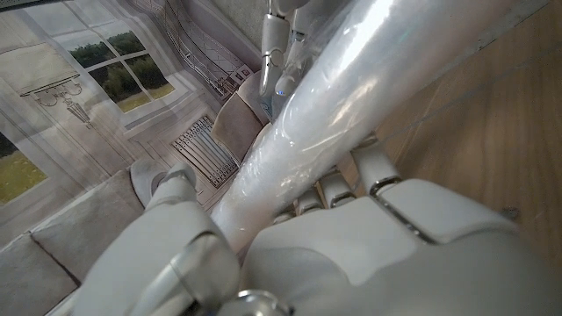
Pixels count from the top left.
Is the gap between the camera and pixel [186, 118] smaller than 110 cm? yes
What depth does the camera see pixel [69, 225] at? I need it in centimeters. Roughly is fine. 41 cm
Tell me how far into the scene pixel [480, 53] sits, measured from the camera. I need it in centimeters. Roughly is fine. 41 cm
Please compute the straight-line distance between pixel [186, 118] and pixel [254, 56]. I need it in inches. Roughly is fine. 14 in
